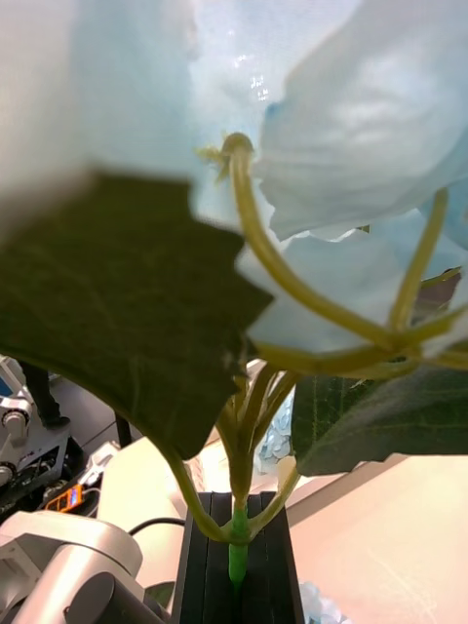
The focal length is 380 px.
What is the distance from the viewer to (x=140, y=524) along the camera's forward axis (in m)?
0.68

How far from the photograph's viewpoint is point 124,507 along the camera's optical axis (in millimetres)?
745

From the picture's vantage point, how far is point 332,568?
46.3 cm

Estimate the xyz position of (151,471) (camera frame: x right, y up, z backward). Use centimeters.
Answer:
(-16.3, -33.3, -80.5)

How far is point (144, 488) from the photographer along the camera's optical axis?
763 mm

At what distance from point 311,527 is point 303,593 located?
9.1cm

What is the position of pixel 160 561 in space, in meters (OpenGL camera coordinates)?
(-0.107, -0.386, -0.590)

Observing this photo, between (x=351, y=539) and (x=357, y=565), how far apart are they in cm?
3.4

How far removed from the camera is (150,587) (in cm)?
55.4

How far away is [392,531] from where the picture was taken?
469mm

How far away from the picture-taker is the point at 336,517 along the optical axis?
52.0cm

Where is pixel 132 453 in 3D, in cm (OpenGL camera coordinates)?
(-22.9, -33.2, -90.1)

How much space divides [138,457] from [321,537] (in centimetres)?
49.3

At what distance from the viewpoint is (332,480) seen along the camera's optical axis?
1.867 ft

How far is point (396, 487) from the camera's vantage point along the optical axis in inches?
20.38
